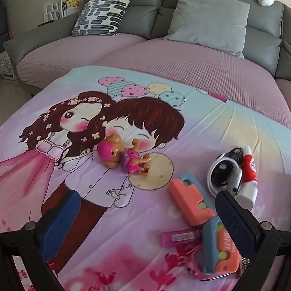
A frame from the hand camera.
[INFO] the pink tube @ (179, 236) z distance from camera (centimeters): 17
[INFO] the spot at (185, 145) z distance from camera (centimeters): 26
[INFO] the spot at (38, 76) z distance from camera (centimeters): 72
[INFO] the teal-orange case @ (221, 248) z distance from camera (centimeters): 13
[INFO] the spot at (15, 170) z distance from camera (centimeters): 22
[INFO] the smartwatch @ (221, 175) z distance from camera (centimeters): 20
